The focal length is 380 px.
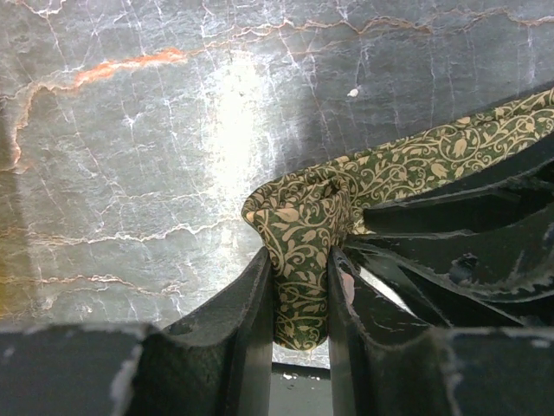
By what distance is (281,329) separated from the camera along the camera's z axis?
0.127 m

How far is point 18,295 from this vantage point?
22.7 cm

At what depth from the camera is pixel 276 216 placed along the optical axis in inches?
4.61

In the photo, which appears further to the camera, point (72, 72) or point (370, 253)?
point (72, 72)

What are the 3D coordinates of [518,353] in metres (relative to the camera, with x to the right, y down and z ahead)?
(0.021, 0.013, 0.031)

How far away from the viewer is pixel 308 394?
232 millimetres

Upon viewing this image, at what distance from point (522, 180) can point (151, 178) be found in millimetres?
164

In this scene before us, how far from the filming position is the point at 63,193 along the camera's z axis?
0.203 metres

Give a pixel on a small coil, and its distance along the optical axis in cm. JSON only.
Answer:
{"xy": [299, 229], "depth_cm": 11.8}

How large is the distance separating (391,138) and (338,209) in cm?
6.6

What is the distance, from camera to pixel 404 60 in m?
0.165

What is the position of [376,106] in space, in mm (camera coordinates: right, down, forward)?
(47, -48, 173)

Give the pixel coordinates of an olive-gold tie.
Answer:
(417, 165)

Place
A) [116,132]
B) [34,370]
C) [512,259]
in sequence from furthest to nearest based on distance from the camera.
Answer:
[116,132] → [512,259] → [34,370]

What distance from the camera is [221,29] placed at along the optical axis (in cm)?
16.9

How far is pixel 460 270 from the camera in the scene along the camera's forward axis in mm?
86

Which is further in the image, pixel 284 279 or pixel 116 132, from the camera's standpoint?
pixel 116 132

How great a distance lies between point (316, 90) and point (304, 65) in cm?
1.2
